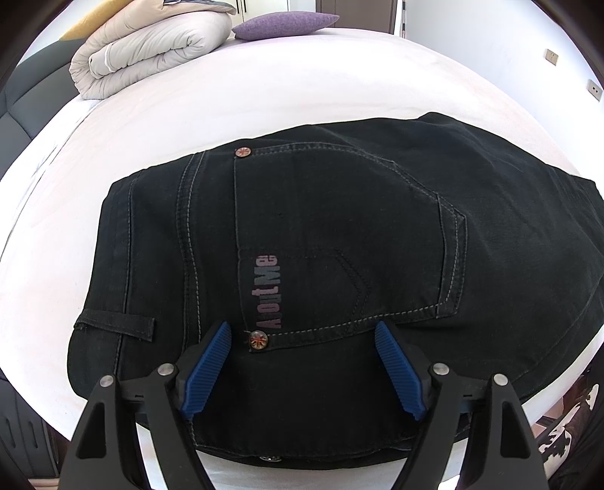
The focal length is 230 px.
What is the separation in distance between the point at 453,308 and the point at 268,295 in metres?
0.112

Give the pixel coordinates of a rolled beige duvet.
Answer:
(150,49)

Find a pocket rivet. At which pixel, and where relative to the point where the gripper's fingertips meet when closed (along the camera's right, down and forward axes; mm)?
[258,338], offset (-24, 7, -10)

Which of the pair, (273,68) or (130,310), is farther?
(273,68)

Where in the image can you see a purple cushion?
(283,25)

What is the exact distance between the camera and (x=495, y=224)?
0.131m

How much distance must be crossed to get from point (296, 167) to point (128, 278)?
14.4 cm

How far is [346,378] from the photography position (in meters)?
0.110

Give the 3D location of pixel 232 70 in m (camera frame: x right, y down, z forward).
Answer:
(-0.142, -0.389, 0.326)

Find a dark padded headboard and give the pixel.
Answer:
[14, 112]

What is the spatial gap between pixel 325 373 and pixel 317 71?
17.38 inches

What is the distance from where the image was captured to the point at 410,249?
0.129 meters

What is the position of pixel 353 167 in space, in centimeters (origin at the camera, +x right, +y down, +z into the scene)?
(3.3, -6.2, 13.8)

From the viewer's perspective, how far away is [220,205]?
0.461 ft

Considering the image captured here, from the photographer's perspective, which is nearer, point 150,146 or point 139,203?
point 139,203

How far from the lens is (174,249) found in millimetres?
139

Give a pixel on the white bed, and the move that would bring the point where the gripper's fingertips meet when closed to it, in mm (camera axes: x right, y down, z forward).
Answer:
(211,101), offset (-141, -286, 141)

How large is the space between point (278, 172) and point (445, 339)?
0.150 m

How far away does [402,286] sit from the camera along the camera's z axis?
0.125 meters

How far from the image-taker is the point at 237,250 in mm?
133

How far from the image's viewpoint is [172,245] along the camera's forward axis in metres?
0.139

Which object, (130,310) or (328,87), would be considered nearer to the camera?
(130,310)
